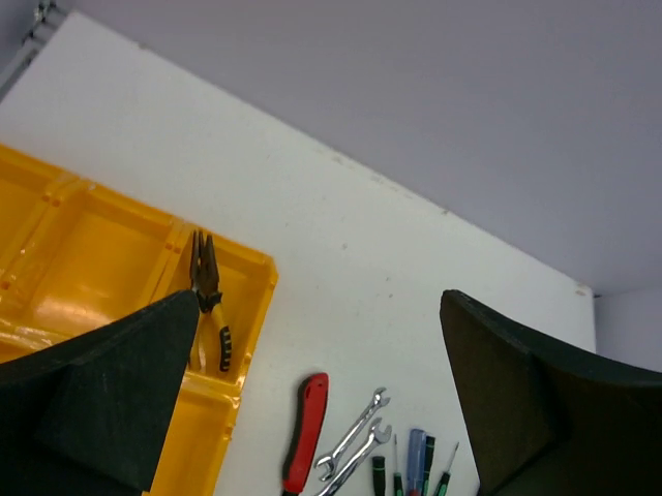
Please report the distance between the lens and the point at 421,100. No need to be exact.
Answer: 56 centimetres.
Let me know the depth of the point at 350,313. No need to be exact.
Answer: 60 centimetres.
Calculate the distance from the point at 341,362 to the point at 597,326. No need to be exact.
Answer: 69 centimetres.
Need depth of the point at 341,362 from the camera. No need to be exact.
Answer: 57 centimetres.
